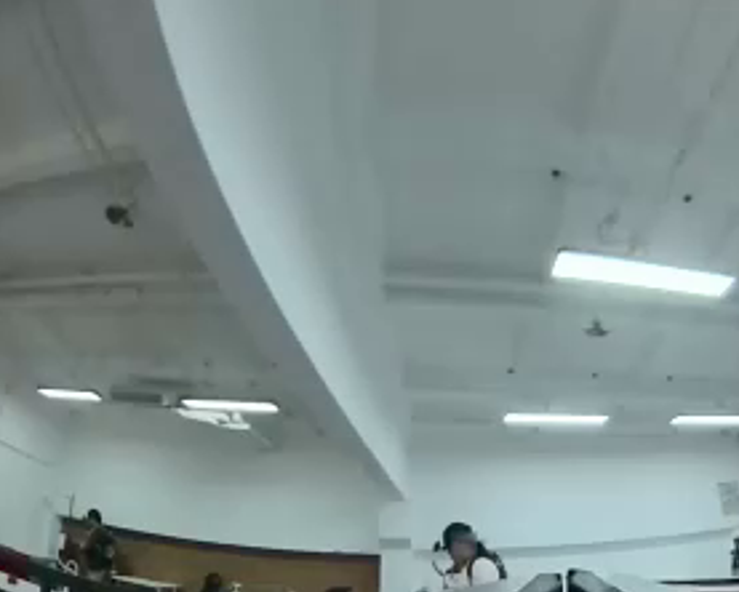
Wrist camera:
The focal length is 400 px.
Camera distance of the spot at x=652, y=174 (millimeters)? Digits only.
2330
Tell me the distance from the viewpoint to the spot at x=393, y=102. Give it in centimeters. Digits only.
251.6
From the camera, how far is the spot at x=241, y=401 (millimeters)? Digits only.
4746
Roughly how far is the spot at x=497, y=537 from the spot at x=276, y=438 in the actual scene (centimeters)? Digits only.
337.4
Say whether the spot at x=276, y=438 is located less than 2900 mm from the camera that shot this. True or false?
False
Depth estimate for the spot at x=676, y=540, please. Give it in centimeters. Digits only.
385.8
